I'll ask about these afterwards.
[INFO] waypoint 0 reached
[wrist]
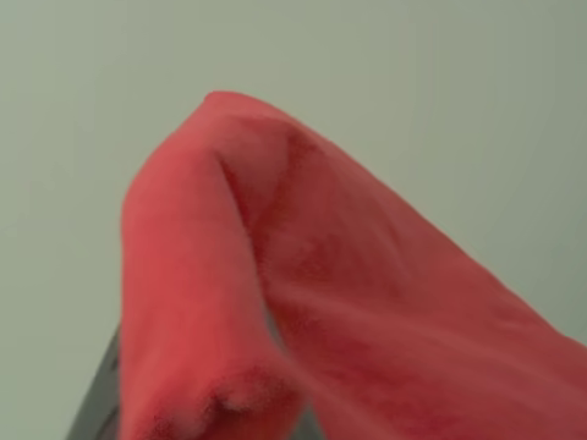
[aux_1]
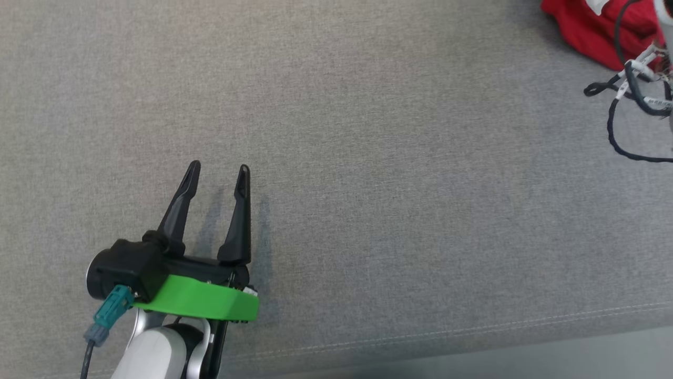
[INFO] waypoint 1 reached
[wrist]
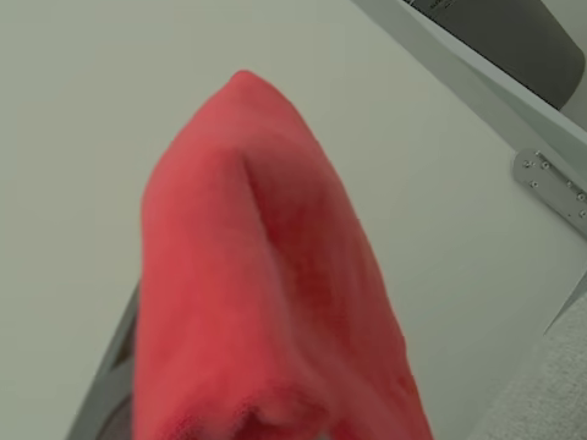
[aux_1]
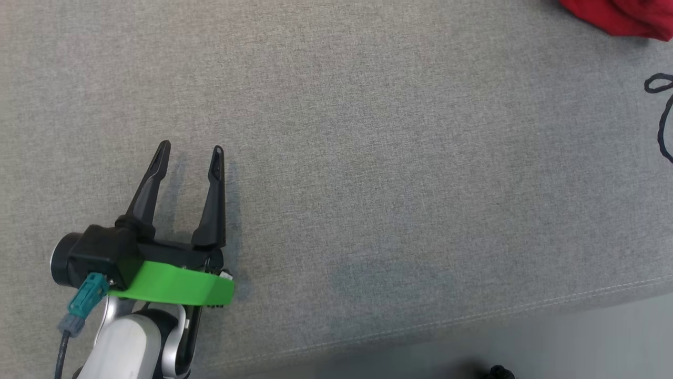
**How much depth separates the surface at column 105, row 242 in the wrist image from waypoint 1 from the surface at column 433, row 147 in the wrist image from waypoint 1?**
By about 12.7 cm.

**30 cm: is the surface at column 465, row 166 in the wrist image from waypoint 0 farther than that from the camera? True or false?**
True.

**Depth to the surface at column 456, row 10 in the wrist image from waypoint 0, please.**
Somewhere near 50.3 cm.

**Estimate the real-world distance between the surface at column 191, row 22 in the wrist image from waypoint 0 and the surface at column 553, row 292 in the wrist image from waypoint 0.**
About 38.4 cm, straight-line.

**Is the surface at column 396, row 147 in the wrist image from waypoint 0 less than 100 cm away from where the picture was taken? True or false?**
True.

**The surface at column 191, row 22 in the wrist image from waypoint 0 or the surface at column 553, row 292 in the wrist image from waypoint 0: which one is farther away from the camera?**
I'd go with the surface at column 553, row 292 in the wrist image from waypoint 0.

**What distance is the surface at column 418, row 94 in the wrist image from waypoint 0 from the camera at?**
51.3 cm or so.

